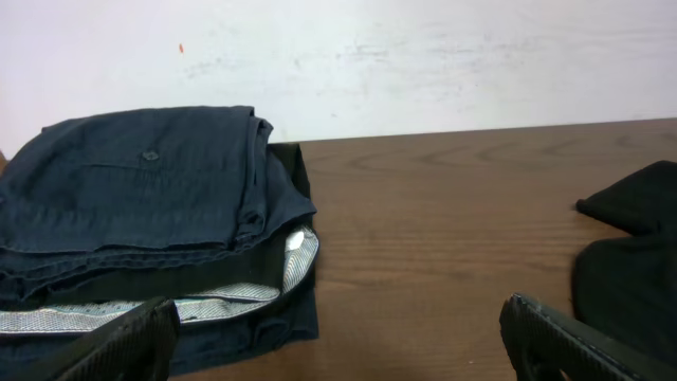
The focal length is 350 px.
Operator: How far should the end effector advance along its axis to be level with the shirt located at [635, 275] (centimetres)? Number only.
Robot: 17.3
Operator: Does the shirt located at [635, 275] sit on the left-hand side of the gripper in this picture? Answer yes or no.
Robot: No
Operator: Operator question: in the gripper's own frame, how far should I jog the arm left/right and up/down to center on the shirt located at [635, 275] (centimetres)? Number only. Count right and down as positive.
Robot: [26.6, 13.2]
